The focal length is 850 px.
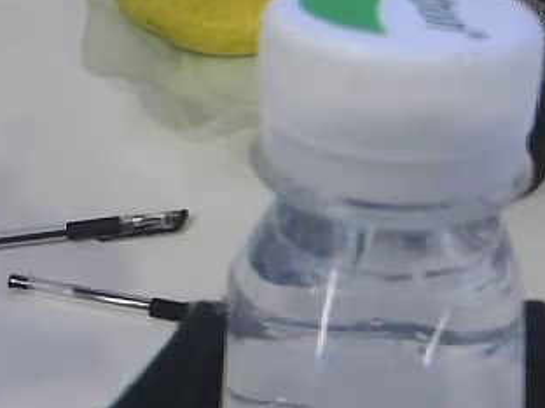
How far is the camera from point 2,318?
503 millimetres

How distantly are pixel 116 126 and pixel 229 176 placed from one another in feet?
0.294

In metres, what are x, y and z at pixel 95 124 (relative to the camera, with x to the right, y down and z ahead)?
(-0.115, -0.053, 0.577)

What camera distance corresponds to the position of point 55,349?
48.7 cm

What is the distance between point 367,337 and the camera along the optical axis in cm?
11.3

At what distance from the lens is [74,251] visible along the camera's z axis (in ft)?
1.712

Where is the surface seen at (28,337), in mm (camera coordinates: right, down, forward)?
(-130, 72, 493)

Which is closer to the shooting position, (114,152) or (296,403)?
(296,403)

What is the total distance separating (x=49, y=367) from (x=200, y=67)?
223 millimetres

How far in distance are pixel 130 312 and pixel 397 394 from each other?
394 mm

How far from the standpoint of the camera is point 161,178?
544mm

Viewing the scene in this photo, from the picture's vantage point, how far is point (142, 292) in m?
0.499

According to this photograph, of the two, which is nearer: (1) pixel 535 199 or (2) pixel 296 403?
(2) pixel 296 403

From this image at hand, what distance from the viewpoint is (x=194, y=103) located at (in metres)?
0.572

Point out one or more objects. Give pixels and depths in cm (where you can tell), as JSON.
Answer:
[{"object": "banana", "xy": [187, 13], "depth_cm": 57.4}, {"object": "bottle", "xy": [379, 285]}]

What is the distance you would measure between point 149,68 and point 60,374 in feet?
0.666

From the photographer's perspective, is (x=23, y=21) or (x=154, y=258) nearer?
(x=154, y=258)

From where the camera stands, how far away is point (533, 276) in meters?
0.471
